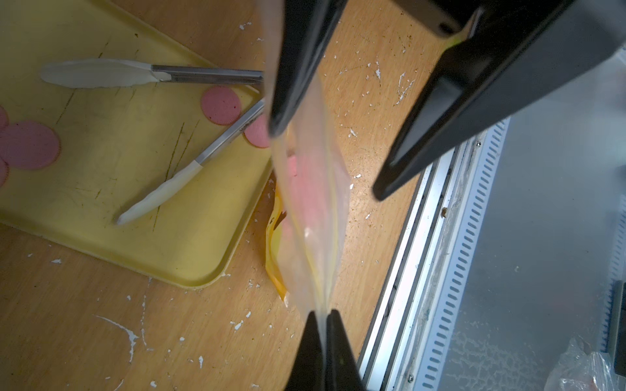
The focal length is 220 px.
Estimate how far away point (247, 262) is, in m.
0.259
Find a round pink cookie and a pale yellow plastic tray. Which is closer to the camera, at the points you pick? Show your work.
Round pink cookie: at (220, 103), depth ≈ 26.1 cm
Pale yellow plastic tray: at (133, 133), depth ≈ 23.5 cm
Compare the depths: 23.5 < 26.1
Closer: pale yellow plastic tray
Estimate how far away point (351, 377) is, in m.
0.061
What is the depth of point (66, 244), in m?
0.209
